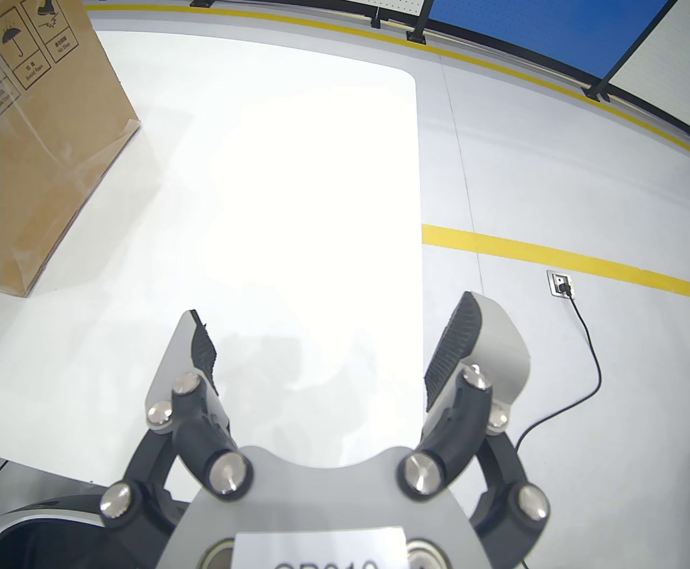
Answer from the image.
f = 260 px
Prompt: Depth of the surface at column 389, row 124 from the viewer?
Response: It's 35.8 cm away.

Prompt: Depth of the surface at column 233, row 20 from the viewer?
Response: It's 154.1 cm away.

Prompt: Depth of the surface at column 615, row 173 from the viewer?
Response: It's 141.7 cm away.

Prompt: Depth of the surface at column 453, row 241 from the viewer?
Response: It's 103.8 cm away.

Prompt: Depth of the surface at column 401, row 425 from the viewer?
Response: It's 20.8 cm away.

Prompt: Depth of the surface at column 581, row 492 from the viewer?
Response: It's 73.3 cm away.

